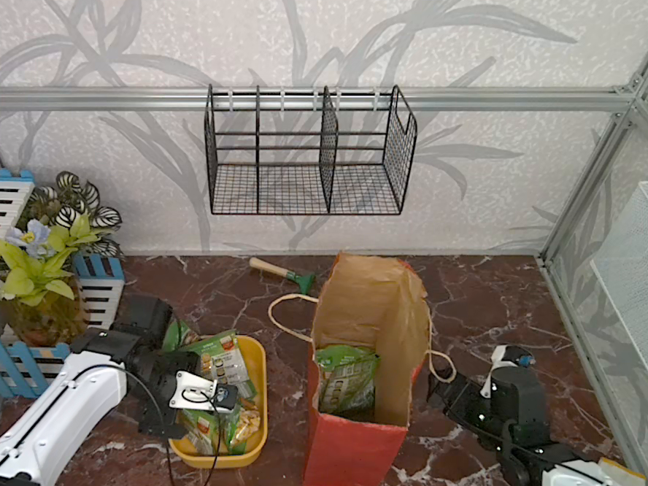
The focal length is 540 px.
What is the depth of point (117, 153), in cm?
107.4
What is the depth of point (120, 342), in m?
0.623
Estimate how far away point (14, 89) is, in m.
0.955
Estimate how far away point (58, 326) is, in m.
1.042
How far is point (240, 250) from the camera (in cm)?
126.5
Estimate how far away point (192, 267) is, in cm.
121.4
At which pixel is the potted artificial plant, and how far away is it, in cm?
(41, 283), 85.1 cm
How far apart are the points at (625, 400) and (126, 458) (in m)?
0.937
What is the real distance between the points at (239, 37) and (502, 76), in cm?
47.2
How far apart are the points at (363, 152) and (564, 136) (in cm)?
39.4
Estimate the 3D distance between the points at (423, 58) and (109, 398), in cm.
77.3
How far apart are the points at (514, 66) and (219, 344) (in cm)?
72.3
